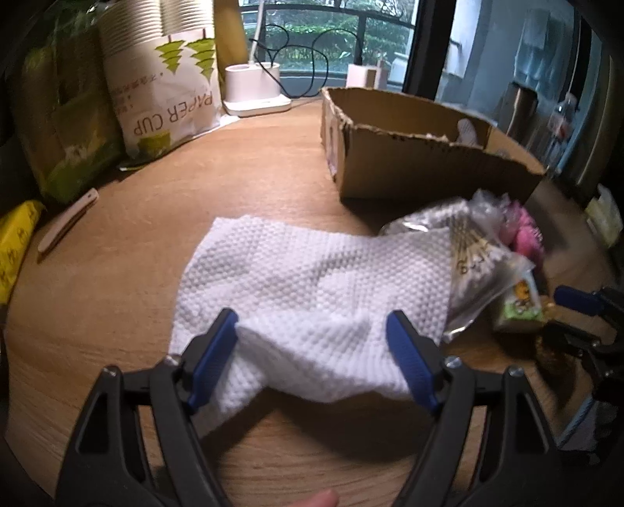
[request] From this vantage point, how far off is the box located at x=421, y=152? Tell me briefly.
[reply] Approximately 5.9 inches.
[request] The wooden table located at x=136, y=254 or the surface at x=256, y=332, farther from camera? Answer in a sentence.
[reply] The more distant is the wooden table located at x=136, y=254.
[request] How far from the camera would you say the paper cup bag located at x=171, y=97 is? Tell me briefly.
[reply] Looks like 7.4 inches.
[request] What's the additional depth of the white textured cloth located at x=312, y=273 compared with the surface at x=225, y=430? Tell me briefly.
[reply] Roughly 2.2 inches farther from the camera.
[request] Which is farther out, the surface at x=495, y=223 or the surface at x=120, y=195? Tell me briefly.
[reply] Farther: the surface at x=120, y=195
[request] Tell which is farther away: the surface at x=445, y=149 or the surface at x=345, y=193. Answer in a sentence.
[reply] I'd go with the surface at x=345, y=193.
